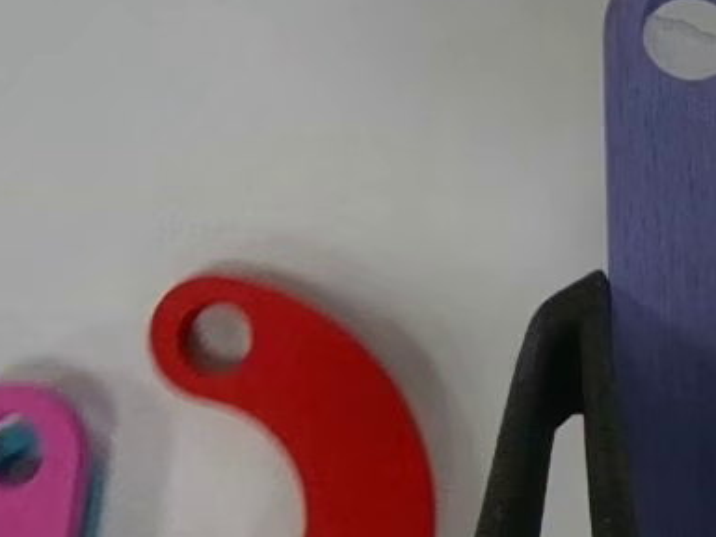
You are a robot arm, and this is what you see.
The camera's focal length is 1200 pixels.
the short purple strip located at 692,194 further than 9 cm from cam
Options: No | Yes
Yes
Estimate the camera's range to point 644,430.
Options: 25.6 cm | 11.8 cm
11.8 cm
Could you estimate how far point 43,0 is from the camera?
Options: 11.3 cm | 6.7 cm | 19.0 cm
19.0 cm
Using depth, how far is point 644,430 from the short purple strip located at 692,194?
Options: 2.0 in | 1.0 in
1.0 in
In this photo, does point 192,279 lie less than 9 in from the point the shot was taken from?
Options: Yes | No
Yes
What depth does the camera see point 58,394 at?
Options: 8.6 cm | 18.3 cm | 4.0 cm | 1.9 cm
18.3 cm
